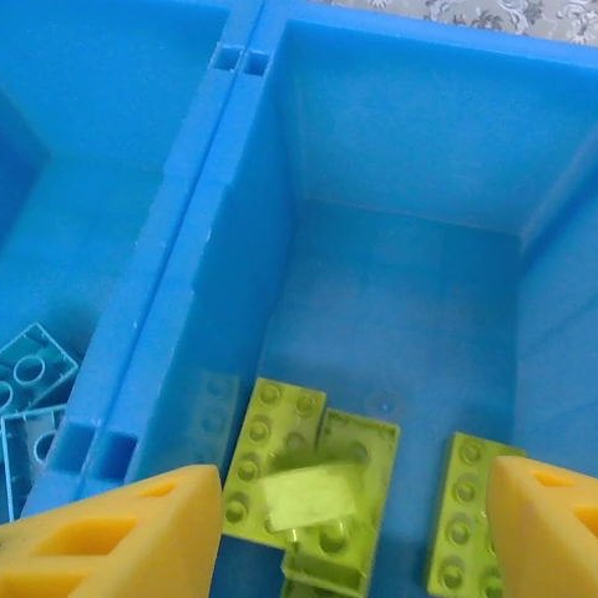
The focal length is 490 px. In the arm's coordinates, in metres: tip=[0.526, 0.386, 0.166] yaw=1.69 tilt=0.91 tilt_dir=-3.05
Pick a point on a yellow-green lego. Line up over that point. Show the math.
Yellow-green lego: pixel (284, 411)
Where the gripper would land: (346, 511)
Offset right in the picture ≈ -0.025 m
Offset up in the picture ≈ 0.041 m
Picture right, in the arm's axes = (cos(yaw), sin(yaw)) = (cos(1.69), sin(1.69)) = (-0.119, 0.993)
Picture up, in the arm's axes = (-sin(yaw), cos(yaw)) = (-0.993, -0.119)
Move = offset right × picture right + offset up × picture up = -0.025 × (-0.119, 0.993) + 0.041 × (-0.993, -0.119) = (-0.038, -0.030) m
Target = tip + move = (0.526, 0.386) + (-0.038, -0.030) = (0.488, 0.356) m
Distance to move = √((-0.038)² + (-0.030)²) = 0.048 m
Lined up to begin with (within 0.02 m)? 0.048 ≥ 0.02, so no
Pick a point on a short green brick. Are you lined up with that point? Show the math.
Short green brick: pixel (330, 557)
Where the gripper would land: (346, 511)
Offset right in the picture ≈ -0.006 m
Offset up in the picture ≈ -0.014 m
Picture right, in the arm's axes = (cos(yaw), sin(yaw)) = (cos(1.69), sin(1.69)) = (-0.119, 0.993)
Picture up, in the arm's axes = (-sin(yaw), cos(yaw)) = (-0.993, -0.119)
Move = offset right × picture right + offset up × picture up = -0.006 × (-0.119, 0.993) + (-0.014) × (-0.993, -0.119) = (0.015, -0.004) m
Target = tip + move = (0.526, 0.386) + (0.015, -0.004) = (0.541, 0.382) m
Distance to move = √(0.015² + (-0.004)²) = 0.016 m
Lined up (within 0.02 m)? 0.016 < 0.02, so yes
